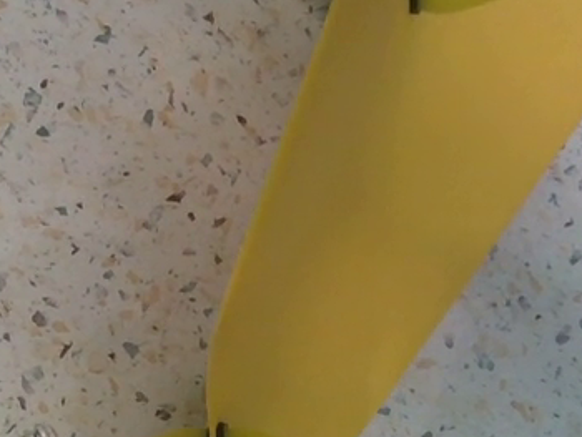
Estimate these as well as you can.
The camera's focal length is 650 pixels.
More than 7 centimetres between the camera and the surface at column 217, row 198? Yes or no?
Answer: Yes
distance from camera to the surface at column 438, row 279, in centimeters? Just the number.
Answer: 13.0
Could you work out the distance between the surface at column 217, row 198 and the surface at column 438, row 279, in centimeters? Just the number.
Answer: 4.6
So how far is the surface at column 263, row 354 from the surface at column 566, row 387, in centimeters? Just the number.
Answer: 6.8
